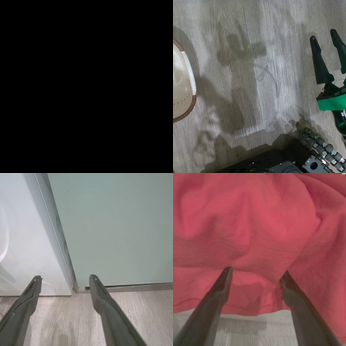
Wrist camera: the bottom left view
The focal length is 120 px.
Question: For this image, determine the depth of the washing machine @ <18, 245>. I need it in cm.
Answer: 28.6cm

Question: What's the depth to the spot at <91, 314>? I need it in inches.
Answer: 17.9in

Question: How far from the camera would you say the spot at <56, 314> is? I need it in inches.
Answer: 18.1in

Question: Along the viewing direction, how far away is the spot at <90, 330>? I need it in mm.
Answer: 413mm

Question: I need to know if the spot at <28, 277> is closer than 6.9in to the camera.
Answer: Nope

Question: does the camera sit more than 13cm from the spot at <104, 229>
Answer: Yep

